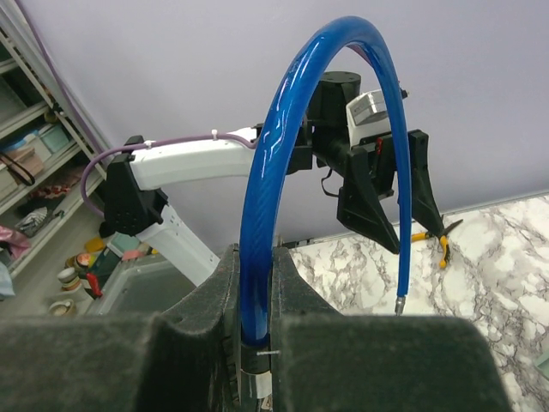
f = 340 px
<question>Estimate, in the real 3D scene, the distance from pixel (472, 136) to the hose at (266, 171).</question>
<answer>around 0.75 m</answer>
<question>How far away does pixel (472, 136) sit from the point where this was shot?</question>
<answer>around 0.71 m</answer>
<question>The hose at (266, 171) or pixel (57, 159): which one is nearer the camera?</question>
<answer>the hose at (266, 171)</answer>
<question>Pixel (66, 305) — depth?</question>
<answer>around 2.17 m</answer>
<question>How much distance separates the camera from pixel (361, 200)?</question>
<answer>around 0.39 m</answer>
